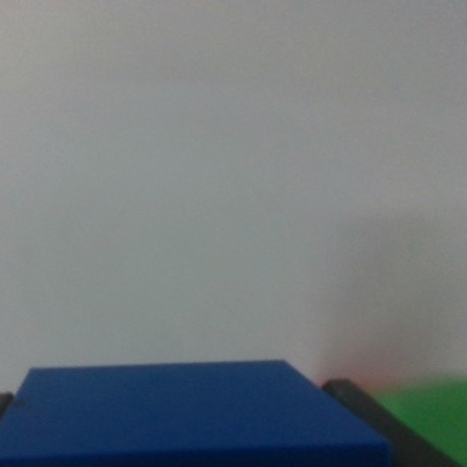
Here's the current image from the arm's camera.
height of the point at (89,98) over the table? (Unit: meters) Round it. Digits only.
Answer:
0.00
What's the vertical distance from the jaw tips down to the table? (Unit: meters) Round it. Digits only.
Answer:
0.22
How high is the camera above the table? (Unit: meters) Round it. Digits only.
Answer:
0.34
